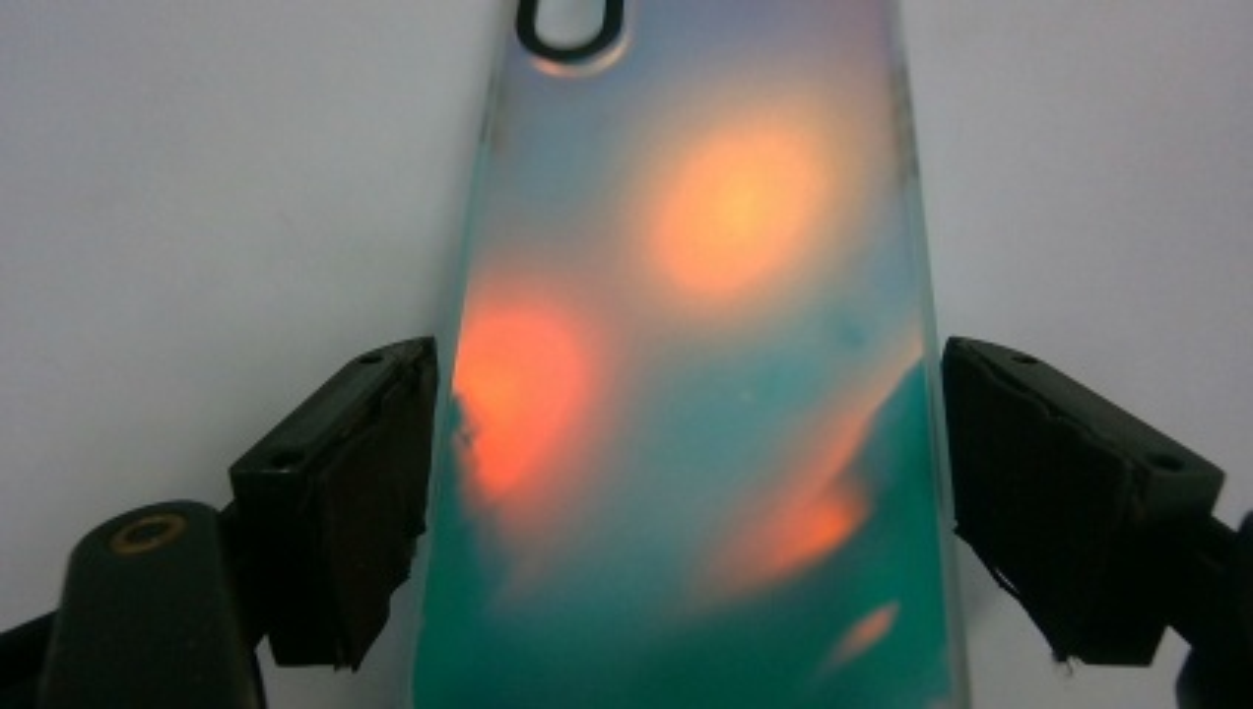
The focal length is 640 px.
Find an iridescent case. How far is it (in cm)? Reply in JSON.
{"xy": [695, 367], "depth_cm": 9.4}
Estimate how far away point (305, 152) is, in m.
0.12
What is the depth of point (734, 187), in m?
0.10
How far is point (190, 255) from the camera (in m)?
0.12
